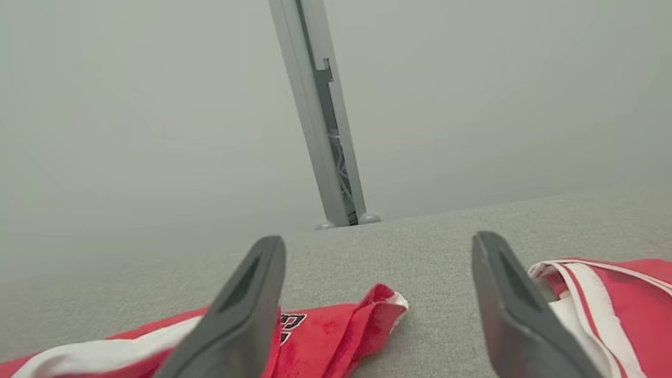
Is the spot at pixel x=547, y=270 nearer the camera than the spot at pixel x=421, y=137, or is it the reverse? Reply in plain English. Should be the spot at pixel x=547, y=270.
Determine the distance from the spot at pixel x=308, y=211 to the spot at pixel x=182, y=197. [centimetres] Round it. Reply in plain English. 21cm
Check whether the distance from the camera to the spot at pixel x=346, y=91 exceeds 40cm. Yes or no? yes
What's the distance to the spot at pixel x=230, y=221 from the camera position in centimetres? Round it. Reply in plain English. It's 79cm away.
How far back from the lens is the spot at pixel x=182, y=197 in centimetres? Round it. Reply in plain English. Maybe 78cm.
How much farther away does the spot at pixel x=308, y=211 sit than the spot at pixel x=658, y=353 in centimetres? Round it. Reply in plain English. Roughly 56cm.
